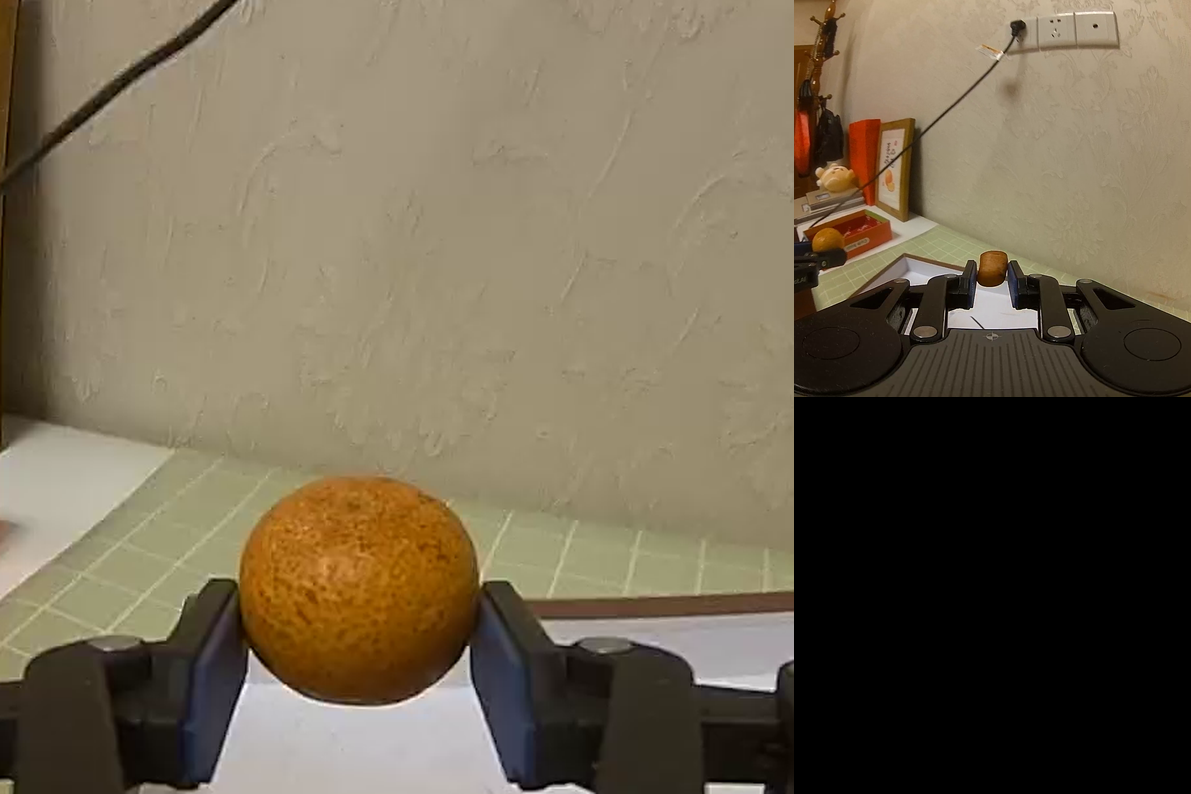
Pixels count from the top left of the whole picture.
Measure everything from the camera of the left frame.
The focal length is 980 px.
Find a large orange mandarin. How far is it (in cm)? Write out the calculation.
Position in the image: (358, 587)
Opposite edges: (238, 579), (476, 601)
Apparent span = sqrt((476 - 238)^2 + (601 - 579)^2) = 239 px
Physical span ≈ 3.6 cm
Depth = focal length * physical span / apparent span = 980 * 3.6 / 239 = 14.8 cm
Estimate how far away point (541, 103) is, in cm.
52.7
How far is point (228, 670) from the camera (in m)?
0.130
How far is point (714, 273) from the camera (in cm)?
52.1
